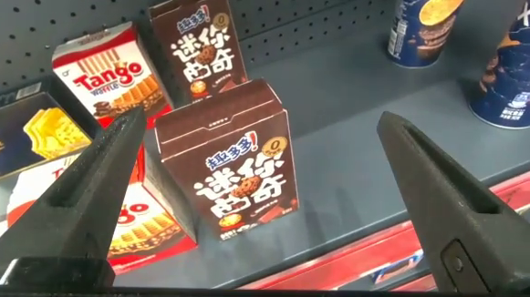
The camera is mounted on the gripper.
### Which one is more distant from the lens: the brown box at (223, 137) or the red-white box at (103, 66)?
the red-white box

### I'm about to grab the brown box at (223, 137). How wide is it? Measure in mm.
around 90 millimetres

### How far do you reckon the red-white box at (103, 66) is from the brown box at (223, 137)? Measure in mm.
around 227 millimetres

